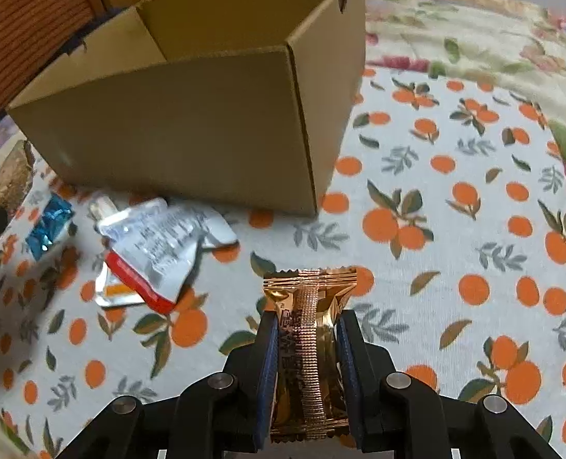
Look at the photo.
[request] Looking at this photo, is the surface at (334, 175) or the pouch located at (153, 253) farther from where the picture was taken? Answer in a sentence.
[reply] In this photo, of the surface at (334, 175) and the pouch located at (153, 253), the more distant one is the surface at (334, 175).
[request] Where in the image do you see the box, and how far from the camera (in mm)?
[reply] (190, 123), 172 mm
[request] i need the depth for the orange-print cloth located at (471, 216)
Answer in a sentence.
[reply] The z-distance from the camera to the orange-print cloth located at (471, 216) is 198 mm.
